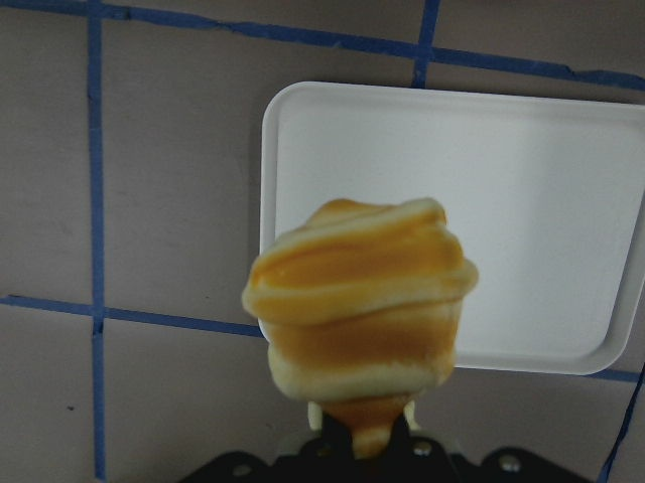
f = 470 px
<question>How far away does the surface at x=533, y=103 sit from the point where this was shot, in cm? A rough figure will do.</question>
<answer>34 centimeters</answer>
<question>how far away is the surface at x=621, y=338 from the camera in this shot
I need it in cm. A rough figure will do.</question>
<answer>40 centimeters</answer>
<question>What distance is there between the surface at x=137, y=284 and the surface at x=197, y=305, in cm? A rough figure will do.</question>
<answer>5 centimeters</answer>
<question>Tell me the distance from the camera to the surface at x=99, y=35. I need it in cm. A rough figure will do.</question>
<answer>34 centimeters</answer>
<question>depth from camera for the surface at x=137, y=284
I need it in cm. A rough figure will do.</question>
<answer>40 centimeters</answer>
